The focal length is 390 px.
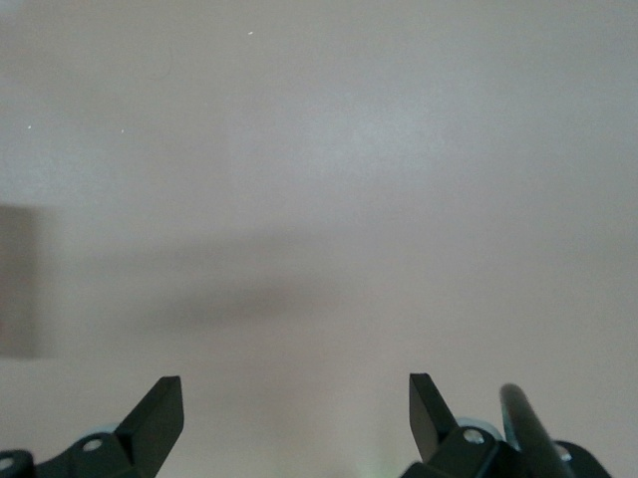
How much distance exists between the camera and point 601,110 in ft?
1.94

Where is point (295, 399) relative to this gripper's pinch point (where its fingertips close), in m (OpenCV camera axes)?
(-0.033, 0.212, 0.492)

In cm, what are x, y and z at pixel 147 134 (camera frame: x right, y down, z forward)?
(-26.8, -16.3, 58.9)

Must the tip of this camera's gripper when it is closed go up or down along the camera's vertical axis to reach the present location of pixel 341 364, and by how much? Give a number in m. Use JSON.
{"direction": "down", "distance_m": 0.150}

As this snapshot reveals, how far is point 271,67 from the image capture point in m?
0.58

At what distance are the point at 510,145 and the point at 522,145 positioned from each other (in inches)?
0.75

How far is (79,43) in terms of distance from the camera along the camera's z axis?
568 mm

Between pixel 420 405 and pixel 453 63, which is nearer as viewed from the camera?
pixel 420 405

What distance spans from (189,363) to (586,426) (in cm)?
69.9

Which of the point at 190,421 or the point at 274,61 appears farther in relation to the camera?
the point at 190,421

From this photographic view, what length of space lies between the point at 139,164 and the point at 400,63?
0.43 meters

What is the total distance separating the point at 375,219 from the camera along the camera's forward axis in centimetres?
61.4

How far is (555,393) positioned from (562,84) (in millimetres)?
514

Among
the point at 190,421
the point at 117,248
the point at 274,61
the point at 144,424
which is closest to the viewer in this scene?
the point at 144,424

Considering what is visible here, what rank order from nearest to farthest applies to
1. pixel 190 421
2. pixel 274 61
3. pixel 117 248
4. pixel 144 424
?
pixel 144 424
pixel 274 61
pixel 117 248
pixel 190 421

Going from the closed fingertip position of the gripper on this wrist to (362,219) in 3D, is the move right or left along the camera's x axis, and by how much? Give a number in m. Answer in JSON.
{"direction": "right", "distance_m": 0.076}

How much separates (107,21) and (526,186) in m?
0.69

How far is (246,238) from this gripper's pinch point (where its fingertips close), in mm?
469

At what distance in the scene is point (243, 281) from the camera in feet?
2.05

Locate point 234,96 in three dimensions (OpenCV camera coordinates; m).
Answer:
(-0.131, -0.219, 0.582)

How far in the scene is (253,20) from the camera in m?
0.57

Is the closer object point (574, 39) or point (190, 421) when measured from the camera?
point (574, 39)

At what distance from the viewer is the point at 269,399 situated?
0.66 m

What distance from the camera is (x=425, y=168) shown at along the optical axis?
60.3 centimetres

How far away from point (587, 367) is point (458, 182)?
398 mm

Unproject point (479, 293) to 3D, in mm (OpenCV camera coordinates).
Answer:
(261, 87, 635)

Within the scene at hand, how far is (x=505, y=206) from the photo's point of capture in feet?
2.01
